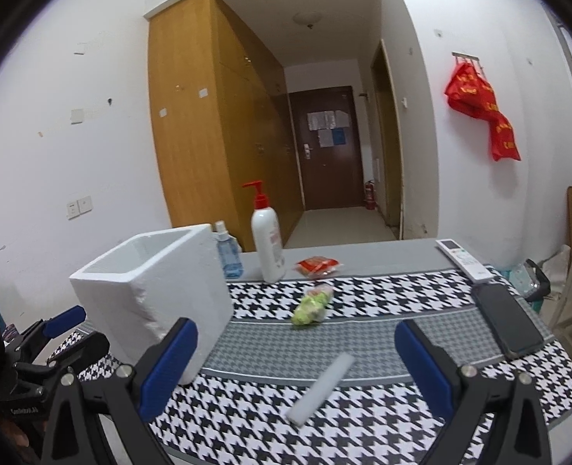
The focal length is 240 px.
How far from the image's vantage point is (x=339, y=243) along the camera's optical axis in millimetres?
2526

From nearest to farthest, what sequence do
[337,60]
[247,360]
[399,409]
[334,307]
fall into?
1. [399,409]
2. [247,360]
3. [334,307]
4. [337,60]

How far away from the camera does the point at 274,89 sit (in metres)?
2.725

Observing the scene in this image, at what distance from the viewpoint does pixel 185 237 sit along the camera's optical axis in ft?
0.963

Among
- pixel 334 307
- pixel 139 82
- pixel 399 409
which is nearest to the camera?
pixel 399 409

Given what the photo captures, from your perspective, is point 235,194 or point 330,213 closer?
point 235,194

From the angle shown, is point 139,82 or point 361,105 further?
point 361,105

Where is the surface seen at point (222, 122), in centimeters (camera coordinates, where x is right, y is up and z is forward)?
(-41.4, 72.1, 140.0)

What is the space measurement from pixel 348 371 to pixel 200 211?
157.4 cm

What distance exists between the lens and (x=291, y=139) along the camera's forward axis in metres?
3.505

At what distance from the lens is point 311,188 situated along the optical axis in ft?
12.889

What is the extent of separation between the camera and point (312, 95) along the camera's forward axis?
3400 mm

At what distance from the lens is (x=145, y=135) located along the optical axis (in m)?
1.406

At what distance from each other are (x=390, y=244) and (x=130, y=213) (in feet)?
4.862

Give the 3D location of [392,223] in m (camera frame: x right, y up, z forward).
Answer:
(1.301, 0.131, 2.720)

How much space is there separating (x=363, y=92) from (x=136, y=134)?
331.7cm

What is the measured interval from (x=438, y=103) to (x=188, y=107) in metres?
1.547

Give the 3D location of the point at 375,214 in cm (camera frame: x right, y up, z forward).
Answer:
(130.1, 27.6, 331.3)

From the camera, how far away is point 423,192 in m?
1.405

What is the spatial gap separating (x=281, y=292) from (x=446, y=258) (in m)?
0.362

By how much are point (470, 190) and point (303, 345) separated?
1365 millimetres

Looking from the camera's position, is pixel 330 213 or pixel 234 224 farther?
pixel 330 213

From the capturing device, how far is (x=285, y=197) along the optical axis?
286.4 centimetres
